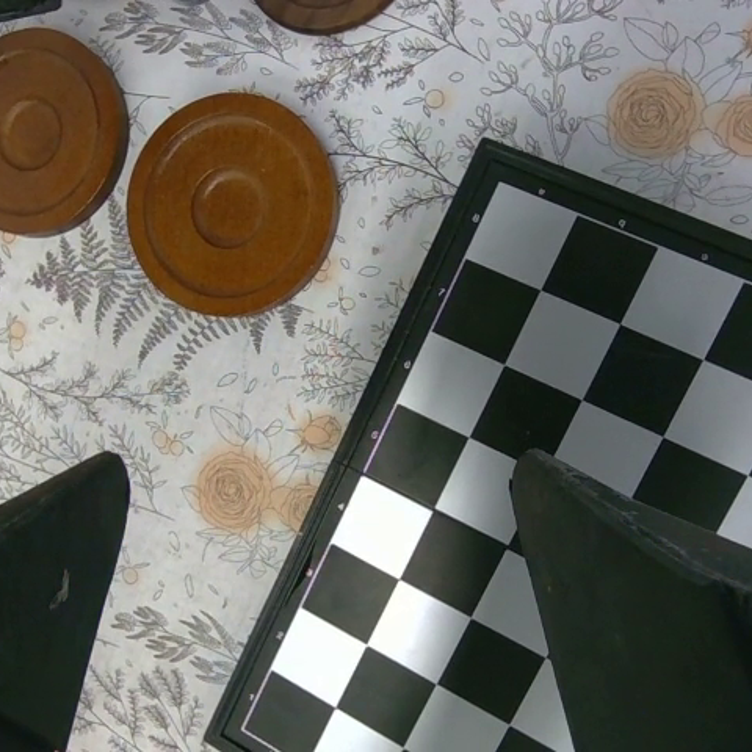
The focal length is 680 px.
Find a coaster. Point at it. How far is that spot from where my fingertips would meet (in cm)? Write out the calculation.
Where the fingertips would meet: pixel (319, 467), depth ≈ 14.9 cm
Coaster: pixel (231, 191), depth ≈ 33.8 cm
Forward = object depth - fingertip depth = 33.8 - 14.9 = 18.9 cm
Right of the fingertips ≈ -4.5 cm
Down from the fingertips ≈ -11.4 cm
Straight-line distance = √(forward² + right² + down²) = √(18.9² + (-4.5)² + (-11.4)²) = 22.5 cm
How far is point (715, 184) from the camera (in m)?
0.29
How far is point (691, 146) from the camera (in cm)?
29.4
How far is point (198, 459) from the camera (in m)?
0.35
